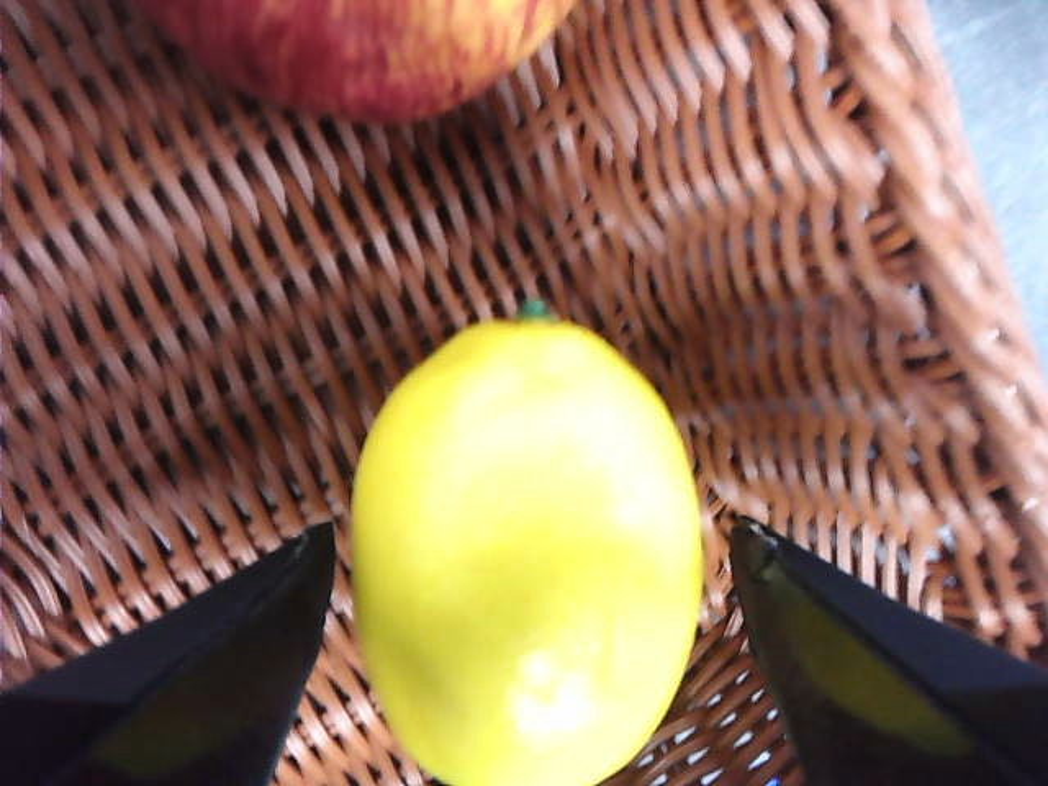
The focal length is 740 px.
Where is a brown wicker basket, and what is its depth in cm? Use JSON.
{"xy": [729, 184], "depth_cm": 13.1}
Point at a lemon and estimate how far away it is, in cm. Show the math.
Location: (529, 552)
Endpoints: (354, 551), (700, 551)
Size in the image = 700 - 354 = 346 px
Real size: about 5.5 cm
Depth = focal length * real size / size in the image = 740 * 5.5 / 346 = 11.8 cm
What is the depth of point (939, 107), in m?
0.11
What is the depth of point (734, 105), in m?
0.12
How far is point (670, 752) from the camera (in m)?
0.15
